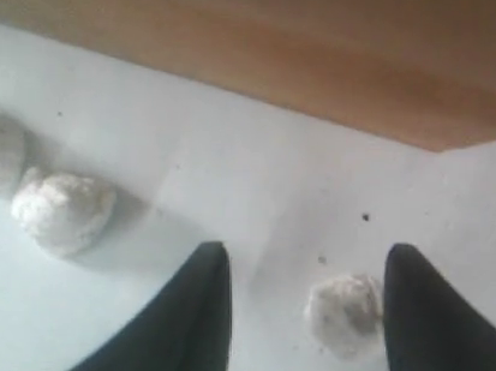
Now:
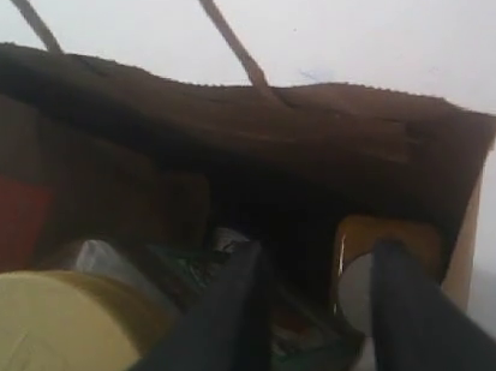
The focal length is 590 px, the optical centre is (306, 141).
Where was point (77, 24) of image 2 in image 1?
out of view
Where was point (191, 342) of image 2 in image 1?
on the gripper
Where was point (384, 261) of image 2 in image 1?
on the gripper
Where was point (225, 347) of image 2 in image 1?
on the gripper
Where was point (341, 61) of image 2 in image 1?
out of view
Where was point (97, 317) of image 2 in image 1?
out of view
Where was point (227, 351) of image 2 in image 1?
on the gripper
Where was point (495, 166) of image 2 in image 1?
out of view
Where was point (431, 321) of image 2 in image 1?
on the gripper
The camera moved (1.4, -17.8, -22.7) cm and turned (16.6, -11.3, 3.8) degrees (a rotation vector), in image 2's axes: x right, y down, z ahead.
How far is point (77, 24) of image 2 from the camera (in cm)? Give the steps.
In image 1: out of view, so can't triangulate
Estimated depth ≈ 53.1 cm
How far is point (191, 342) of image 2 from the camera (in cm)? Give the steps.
In image 1: it moves with the camera, so can't triangulate
Estimated depth ≈ 8.1 cm
